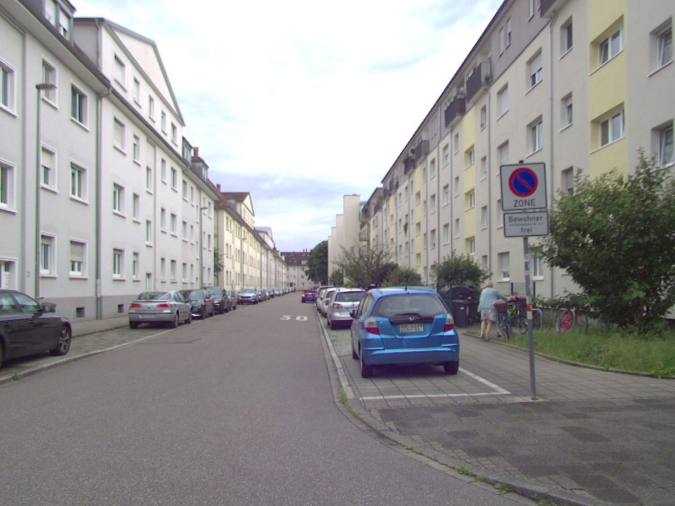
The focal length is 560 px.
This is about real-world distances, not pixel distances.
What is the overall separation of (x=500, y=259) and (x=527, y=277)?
4024mm

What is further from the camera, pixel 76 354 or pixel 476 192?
pixel 476 192

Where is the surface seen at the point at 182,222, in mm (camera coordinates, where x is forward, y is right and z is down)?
(41361, -11582, -2179)

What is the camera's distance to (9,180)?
17.9 metres

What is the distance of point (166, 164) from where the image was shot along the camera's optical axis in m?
36.0

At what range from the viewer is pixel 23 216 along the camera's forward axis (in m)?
18.3

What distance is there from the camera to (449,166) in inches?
1541

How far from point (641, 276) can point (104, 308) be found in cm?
2117

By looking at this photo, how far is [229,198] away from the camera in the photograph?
240ft

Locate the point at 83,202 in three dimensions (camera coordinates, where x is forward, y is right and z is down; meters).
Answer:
(23.14, -10.67, -2.05)

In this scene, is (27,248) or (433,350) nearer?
(433,350)

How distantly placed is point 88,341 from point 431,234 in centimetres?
3283

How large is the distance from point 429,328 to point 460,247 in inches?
1115

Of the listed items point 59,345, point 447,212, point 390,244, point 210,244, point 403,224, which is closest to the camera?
point 59,345

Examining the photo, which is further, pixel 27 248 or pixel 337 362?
pixel 27 248

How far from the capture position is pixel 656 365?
911 cm

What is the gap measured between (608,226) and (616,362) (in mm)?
3349

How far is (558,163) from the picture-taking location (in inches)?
876

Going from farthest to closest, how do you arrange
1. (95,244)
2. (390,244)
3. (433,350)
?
(390,244) → (95,244) → (433,350)

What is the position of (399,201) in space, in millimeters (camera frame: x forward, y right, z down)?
(61229, 6788, -5527)

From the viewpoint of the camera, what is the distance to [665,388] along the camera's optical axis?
7948 mm

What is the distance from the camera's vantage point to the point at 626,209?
11.6 metres

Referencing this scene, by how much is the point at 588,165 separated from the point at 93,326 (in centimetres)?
1945
